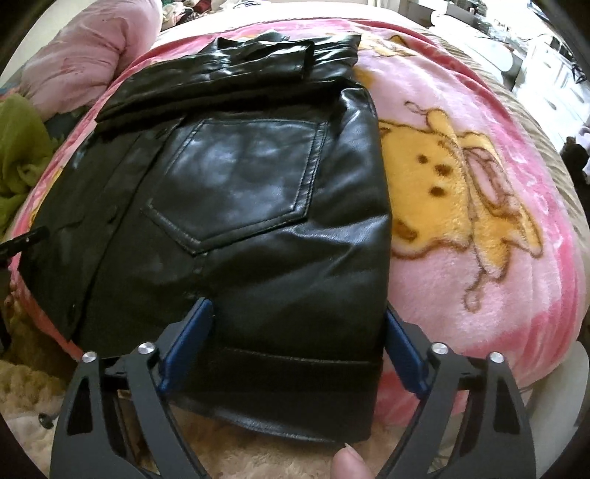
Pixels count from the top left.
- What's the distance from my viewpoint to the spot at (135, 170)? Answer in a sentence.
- I'd say 18.0 cm.
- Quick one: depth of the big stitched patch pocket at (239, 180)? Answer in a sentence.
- The big stitched patch pocket at (239, 180) sits about 15.3 cm away.
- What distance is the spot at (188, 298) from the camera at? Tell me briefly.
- Approximately 11.5 cm.
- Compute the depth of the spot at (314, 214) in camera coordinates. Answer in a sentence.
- The camera is 12.8 cm from the spot at (314, 214).
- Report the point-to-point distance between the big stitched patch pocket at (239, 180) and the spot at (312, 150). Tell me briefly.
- About 5.8 cm, straight-line.
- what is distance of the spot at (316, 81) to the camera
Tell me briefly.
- 19.4 cm.
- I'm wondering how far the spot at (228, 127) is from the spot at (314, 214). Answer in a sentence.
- My estimate is 14.0 cm.
